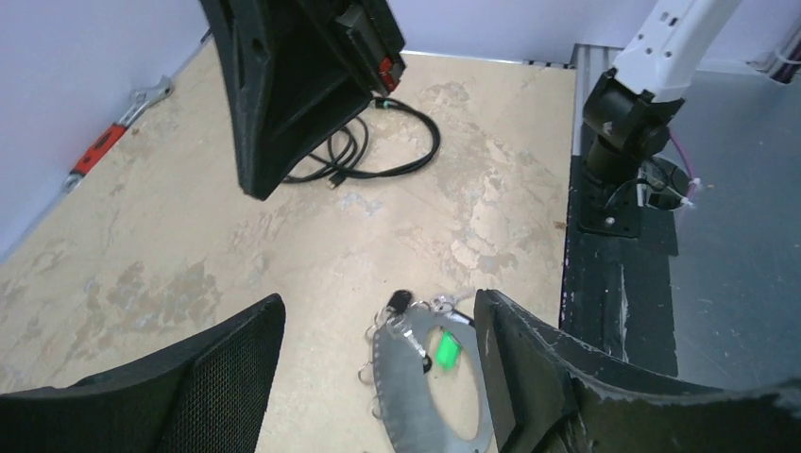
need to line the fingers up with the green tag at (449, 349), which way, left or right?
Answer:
Right.
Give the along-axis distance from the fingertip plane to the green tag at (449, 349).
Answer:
109 millimeters.
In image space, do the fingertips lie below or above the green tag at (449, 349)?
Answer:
Above.
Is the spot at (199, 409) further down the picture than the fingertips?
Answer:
Yes.
